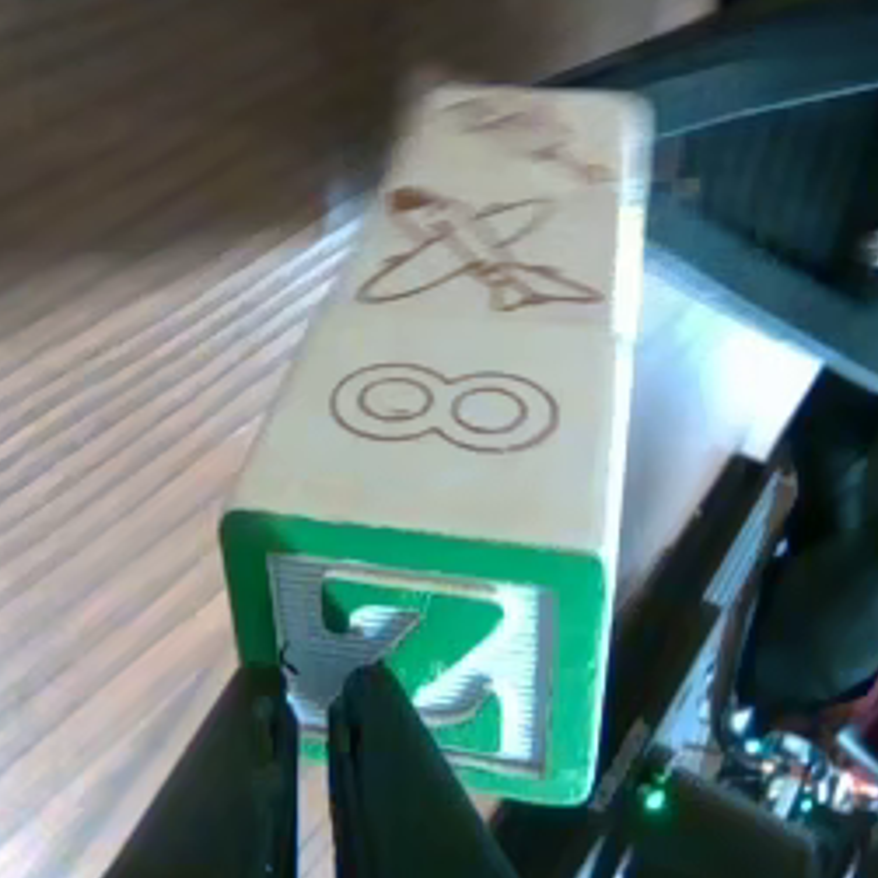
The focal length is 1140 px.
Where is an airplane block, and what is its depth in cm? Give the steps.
Position in the image: (421, 522)
Edges: (269, 420), (624, 451)
Span in the image = √((624 - 269)² + (451 - 420)²) = 356 px
True span ≈ 3.0 cm
Depth = focal length × true span / span in the image = 1140 × 3.0 / 356 = 9.6 cm
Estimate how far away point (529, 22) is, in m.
0.20
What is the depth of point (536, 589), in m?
0.09
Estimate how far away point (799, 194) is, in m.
0.18
